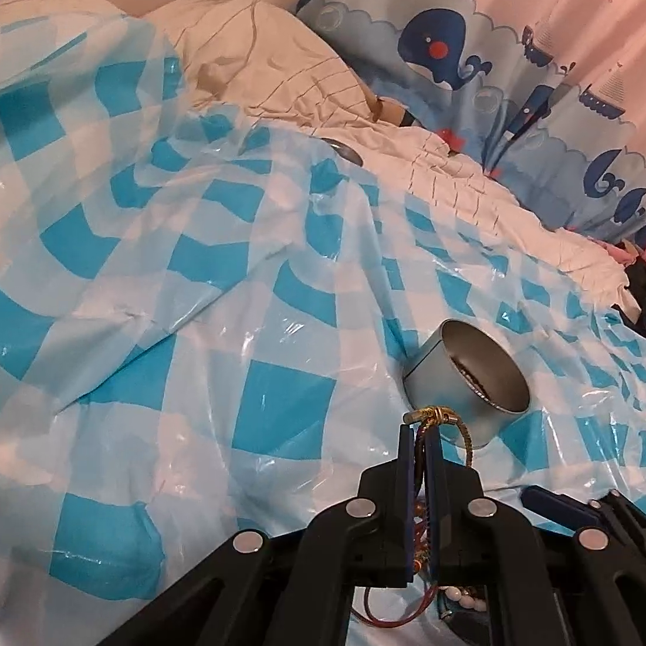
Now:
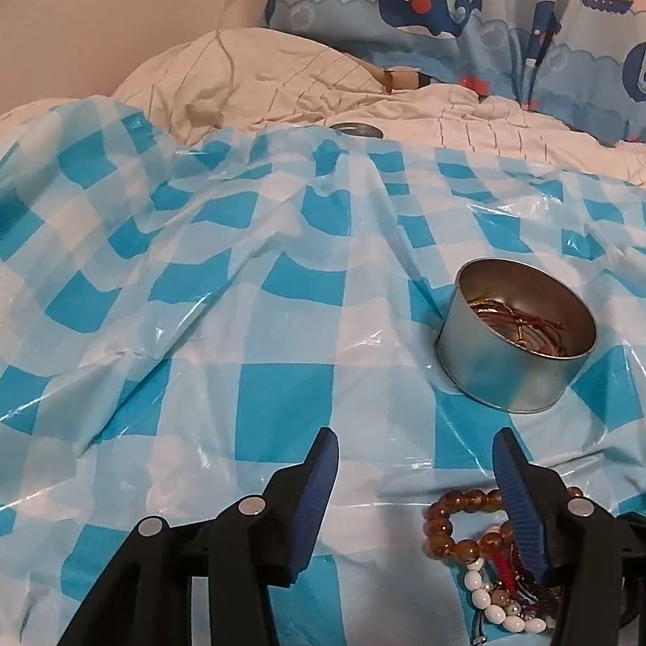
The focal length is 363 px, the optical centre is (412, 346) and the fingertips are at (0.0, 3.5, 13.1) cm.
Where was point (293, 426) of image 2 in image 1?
[292, 426]
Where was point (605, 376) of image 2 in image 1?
[527, 431]
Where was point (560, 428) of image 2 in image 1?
[491, 463]
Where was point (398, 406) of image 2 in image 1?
[380, 425]
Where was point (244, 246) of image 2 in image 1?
[262, 245]
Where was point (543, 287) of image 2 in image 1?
[491, 351]
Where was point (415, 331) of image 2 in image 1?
[391, 365]
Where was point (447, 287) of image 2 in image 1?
[413, 332]
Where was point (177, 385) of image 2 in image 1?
[181, 364]
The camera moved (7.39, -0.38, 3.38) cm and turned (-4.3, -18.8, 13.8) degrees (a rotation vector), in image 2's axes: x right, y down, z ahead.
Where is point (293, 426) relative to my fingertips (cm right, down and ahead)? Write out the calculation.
In image 1: (292, 426)
Lens distortion: small
Corrected for the turn = (292, 426) rotated by (4.3, 18.8, -13.8) degrees = (433, 406)
Parallax in x = 433 - 293 = 140 px
Pixels from centre = 433 - 412 = 21 px
Depth = (focal length * move right - pixels from centre * move ahead) / parallax = (363 * 7.39 - 21 * 3.38) / 140 = (2682.57 - 70.98) / 140 = 2611.59 / 140 = 18.7 cm
Right of the camera ≈ -6.5 cm
Down from the camera ≈ 4.4 cm
Offset = (right, down, depth) - fingertips = (-6.5, 4.4, 18.7) - (0.0, 3.5, 13.1) = (-6.5, 0.9, 5.6) cm
Between the fingers? no
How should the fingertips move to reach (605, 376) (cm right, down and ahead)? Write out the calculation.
In image 1: (527, 431)
Lens distortion: too large to triangulate
Depth by eye ≈ 22.0 cm
Right of the camera ≈ 13.1 cm
Down from the camera ≈ 2.1 cm
Offset = (right, down, depth) - fingertips = (13.1, 2.1, 22.0) - (0.0, 3.5, 13.1) = (13.1, -1.4, 8.9) cm
Between the fingers? no
